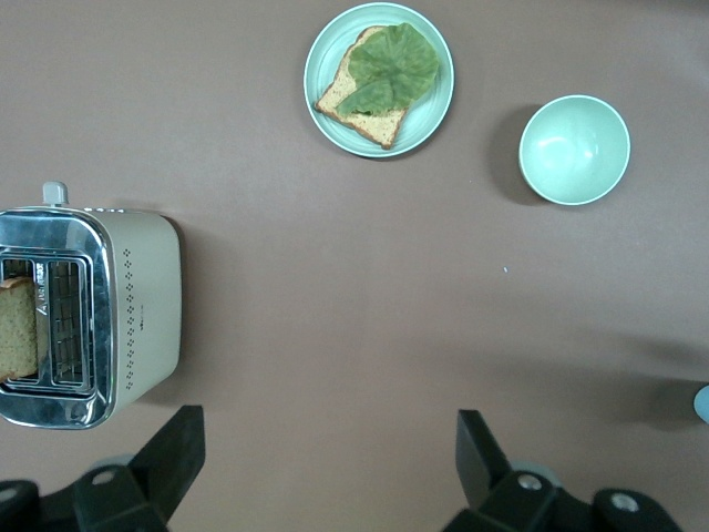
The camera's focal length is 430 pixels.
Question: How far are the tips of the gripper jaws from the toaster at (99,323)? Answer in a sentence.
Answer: Right now, the toaster at (99,323) is 404 millimetres from the gripper tips.

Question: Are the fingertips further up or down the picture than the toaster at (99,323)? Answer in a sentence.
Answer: In the picture, the fingertips appear further down.

